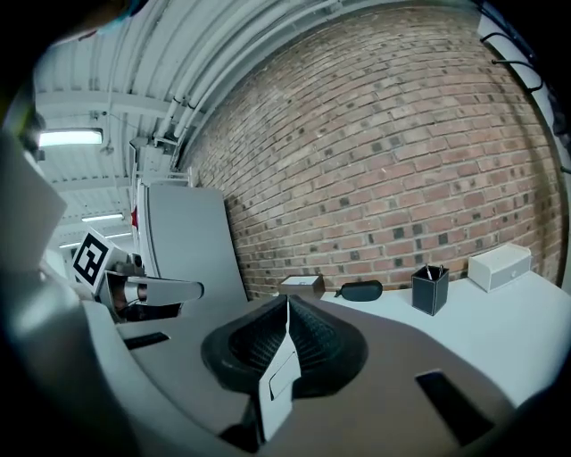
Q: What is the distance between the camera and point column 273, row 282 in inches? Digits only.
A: 32.9
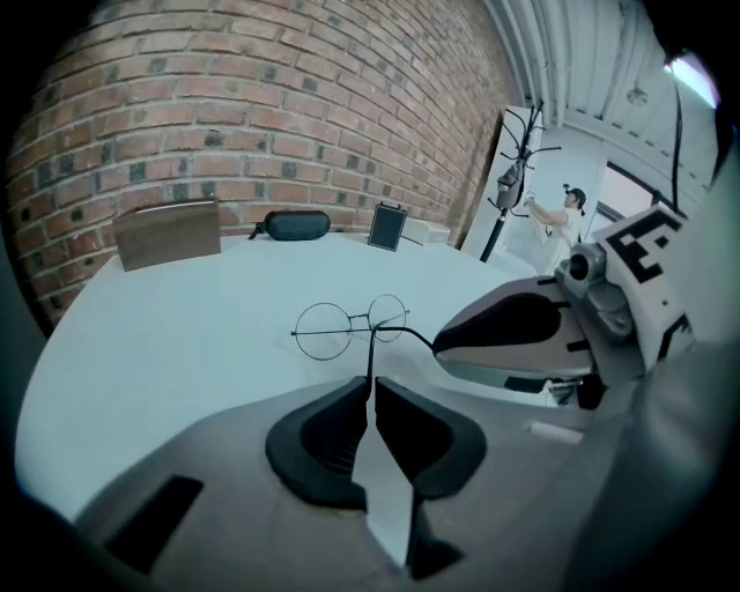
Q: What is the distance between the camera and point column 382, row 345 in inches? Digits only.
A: 7.8
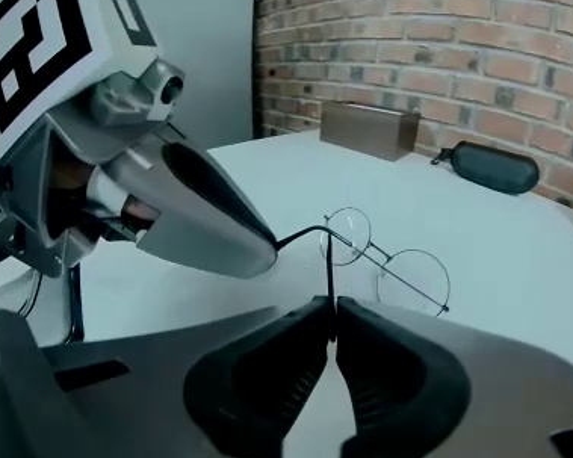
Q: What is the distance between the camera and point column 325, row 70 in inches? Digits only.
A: 21.6
